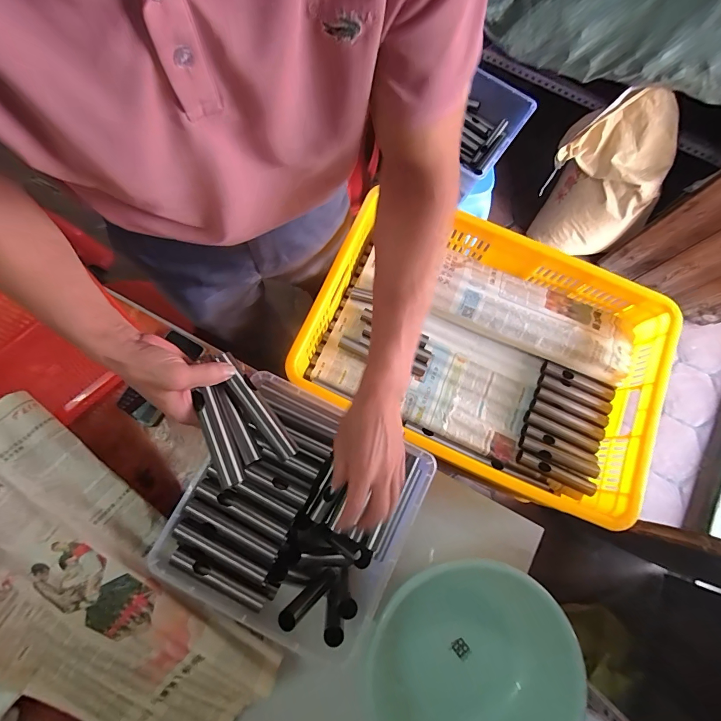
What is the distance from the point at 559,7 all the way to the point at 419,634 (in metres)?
1.414

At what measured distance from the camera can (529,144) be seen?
142.6 centimetres

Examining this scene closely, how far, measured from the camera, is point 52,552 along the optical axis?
19.17 inches

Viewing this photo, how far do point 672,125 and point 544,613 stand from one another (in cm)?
126.0

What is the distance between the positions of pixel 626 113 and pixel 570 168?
27.8 centimetres

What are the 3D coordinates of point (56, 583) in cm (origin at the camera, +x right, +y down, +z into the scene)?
(-39.0, 28.6, 48.3)

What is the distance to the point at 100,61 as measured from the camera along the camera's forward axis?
0.675 feet

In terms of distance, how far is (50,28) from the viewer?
0.186m

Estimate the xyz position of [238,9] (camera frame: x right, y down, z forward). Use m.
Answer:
(-0.067, -0.193, 0.207)

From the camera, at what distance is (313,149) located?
331 millimetres

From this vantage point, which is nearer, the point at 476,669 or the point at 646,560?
the point at 476,669

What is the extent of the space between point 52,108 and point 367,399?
33.1 centimetres

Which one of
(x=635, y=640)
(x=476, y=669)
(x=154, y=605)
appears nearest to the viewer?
(x=154, y=605)

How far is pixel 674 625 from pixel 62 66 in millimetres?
1617

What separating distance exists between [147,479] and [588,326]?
847mm

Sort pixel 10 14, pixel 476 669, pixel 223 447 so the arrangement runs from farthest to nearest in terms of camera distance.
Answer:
pixel 476 669, pixel 223 447, pixel 10 14

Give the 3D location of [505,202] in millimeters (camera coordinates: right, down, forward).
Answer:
(592, -646, 1536)

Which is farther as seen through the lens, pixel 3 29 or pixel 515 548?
pixel 515 548

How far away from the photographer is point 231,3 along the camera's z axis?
0.204m

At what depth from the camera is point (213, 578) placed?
504 mm

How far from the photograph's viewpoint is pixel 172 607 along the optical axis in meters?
0.508

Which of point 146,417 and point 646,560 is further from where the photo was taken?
point 646,560

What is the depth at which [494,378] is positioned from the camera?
735mm
